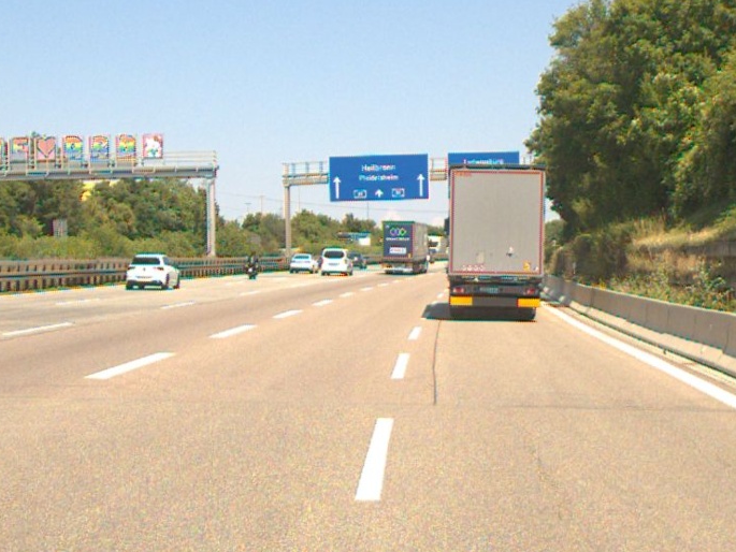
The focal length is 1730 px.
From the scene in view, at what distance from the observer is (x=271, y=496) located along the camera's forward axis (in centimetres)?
1169

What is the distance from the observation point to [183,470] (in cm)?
1314

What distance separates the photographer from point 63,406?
60.2 feet

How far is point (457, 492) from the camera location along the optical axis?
39.3 feet

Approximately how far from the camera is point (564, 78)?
2593 inches

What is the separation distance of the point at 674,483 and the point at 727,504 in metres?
1.02

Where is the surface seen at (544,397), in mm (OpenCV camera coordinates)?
(2078, 1377, 20500)

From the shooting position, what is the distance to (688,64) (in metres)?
56.9

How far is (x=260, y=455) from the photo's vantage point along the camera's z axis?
1404 centimetres

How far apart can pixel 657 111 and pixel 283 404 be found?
120 feet

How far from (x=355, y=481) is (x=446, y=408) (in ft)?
20.8

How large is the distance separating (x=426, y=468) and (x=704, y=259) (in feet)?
70.9

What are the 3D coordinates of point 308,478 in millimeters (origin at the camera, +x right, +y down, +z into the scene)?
(-433, 1407, 12700)

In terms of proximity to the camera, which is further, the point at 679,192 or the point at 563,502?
the point at 679,192

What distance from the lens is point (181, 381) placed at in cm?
2239

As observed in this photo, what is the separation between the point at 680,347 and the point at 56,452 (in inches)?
726

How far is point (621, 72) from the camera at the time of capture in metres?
58.6

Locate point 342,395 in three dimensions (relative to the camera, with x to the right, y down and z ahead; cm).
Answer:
(-30, 135, 2056)

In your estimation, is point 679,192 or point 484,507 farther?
point 679,192

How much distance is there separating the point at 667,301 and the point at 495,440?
2395 cm
